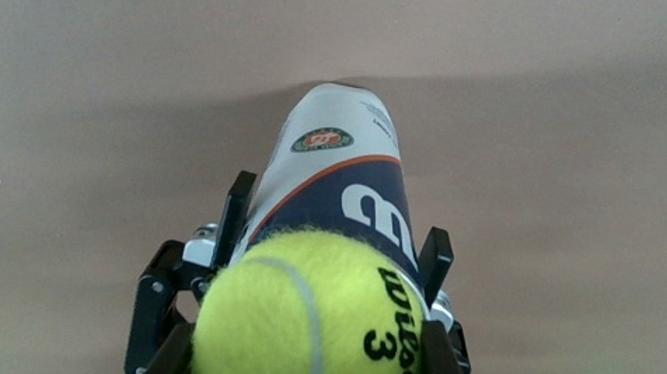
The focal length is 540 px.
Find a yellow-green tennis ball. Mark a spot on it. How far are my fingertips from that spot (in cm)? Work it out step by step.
Where the fingertips would meet: pixel (309, 343), depth ~ 16.4 cm
Yellow-green tennis ball: pixel (306, 336), depth ~ 12.3 cm
Forward = object depth - fingertip depth = 12.3 - 16.4 = -4.1 cm
Right of the fingertips ~ 0.2 cm
Down from the fingertips ~ -1.6 cm
Total distance = sqrt(forward**2 + right**2 + down**2) = sqrt((-4.1)**2 + 0.2**2 + (-1.6)**2) = 4.4 cm
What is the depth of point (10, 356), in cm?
50.9
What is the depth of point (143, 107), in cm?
38.1
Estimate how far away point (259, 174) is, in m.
0.400
